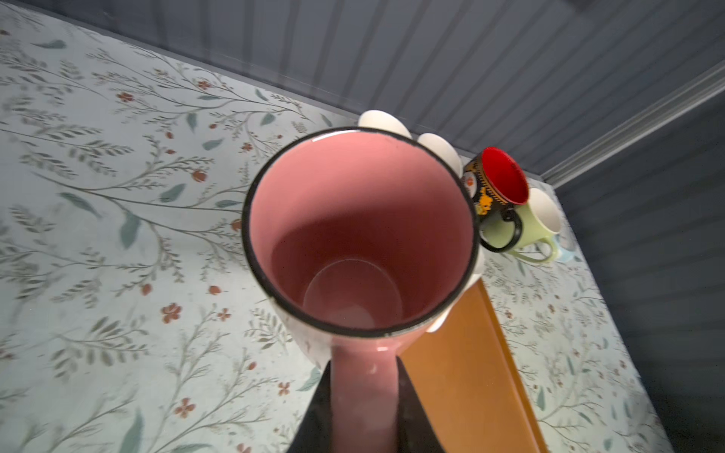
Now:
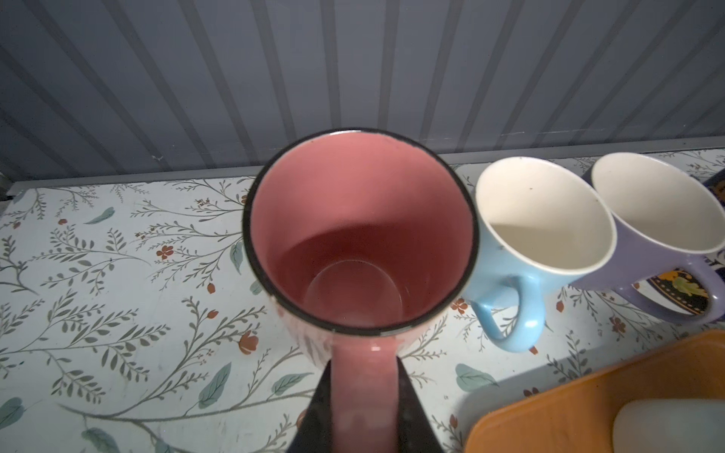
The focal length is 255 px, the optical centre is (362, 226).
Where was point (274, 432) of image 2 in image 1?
[216, 223]
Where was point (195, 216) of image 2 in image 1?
[154, 81]
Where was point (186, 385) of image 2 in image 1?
[150, 186]
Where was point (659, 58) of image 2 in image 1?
[473, 99]
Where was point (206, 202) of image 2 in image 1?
[164, 73]
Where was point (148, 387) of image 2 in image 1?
[118, 180]
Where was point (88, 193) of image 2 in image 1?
[30, 17]
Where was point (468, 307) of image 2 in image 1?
hidden
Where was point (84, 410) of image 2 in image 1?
[59, 180]
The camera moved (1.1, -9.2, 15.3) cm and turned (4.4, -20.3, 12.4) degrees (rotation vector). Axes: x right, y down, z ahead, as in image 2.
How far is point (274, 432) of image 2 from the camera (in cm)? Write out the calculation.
Match in image 1: (216, 223)
Lens distortion: small, but non-square pixels can throw off triangulation
Depth by eye ≈ 18.2 cm
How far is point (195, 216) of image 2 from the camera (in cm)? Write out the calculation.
Match in image 1: (154, 81)
Lens distortion: small, but non-square pixels can throw off triangulation
Depth by eye ≈ 27.5 cm
